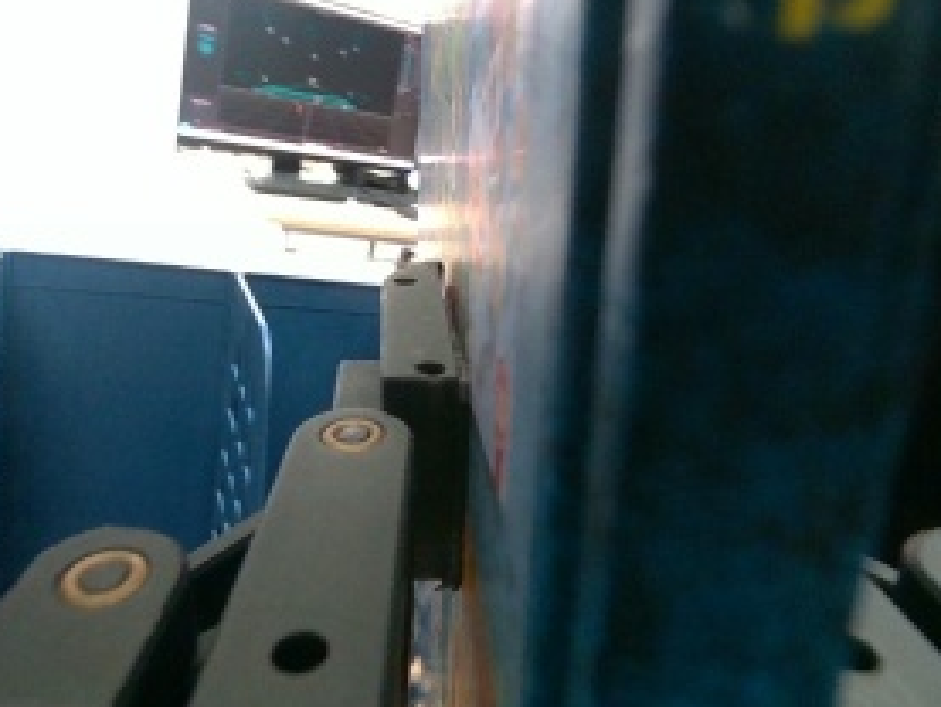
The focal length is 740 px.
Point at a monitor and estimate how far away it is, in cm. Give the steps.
Pixel: (300, 66)
Opposite edges: (291, 191), (312, 2)
Size in pixels = √((312 - 291)² + (191 - 2)²) = 190 px
Physical size ≈ 41.4 cm
Depth = focal length × physical size / size in pixels = 740 × 41.4 / 190 = 161.2 cm
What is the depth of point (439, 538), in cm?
9.5
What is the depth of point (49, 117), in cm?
132.4
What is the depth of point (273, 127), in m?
1.66
